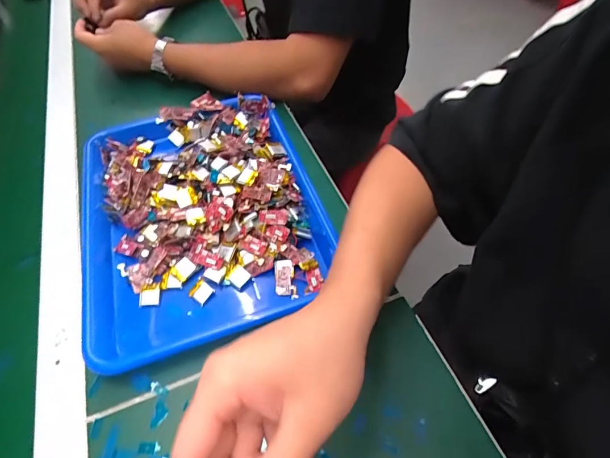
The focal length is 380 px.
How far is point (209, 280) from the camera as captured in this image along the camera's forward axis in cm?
37.6

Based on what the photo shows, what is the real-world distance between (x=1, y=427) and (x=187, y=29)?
72.5 centimetres

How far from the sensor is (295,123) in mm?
519

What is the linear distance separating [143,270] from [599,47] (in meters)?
0.394

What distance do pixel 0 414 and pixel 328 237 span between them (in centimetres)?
36.0

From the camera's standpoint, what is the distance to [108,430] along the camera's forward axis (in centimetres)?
30.9

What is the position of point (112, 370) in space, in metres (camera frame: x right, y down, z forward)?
(-0.161, 0.118, 0.315)

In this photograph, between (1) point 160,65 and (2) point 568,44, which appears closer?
(2) point 568,44

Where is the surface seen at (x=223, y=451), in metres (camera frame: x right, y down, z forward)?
(-0.044, 0.120, 0.203)

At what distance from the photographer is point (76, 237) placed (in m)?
0.417

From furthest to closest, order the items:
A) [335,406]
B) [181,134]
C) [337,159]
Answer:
[337,159]
[181,134]
[335,406]

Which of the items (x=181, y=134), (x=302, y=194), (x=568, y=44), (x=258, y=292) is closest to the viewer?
(x=568, y=44)

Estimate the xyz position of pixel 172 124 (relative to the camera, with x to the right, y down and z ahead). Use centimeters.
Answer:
(-17.5, -13.9, 49.7)

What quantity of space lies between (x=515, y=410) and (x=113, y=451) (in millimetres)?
352

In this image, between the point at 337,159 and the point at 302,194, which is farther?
the point at 337,159

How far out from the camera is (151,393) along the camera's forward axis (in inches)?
12.78

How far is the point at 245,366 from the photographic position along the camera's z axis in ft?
0.627

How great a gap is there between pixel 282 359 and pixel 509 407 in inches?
10.81

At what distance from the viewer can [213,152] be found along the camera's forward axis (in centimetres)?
43.8

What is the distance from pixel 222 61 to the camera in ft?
1.758

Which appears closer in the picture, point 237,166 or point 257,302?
point 257,302

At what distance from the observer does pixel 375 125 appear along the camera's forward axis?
31.20 inches

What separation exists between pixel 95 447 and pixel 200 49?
0.495 meters
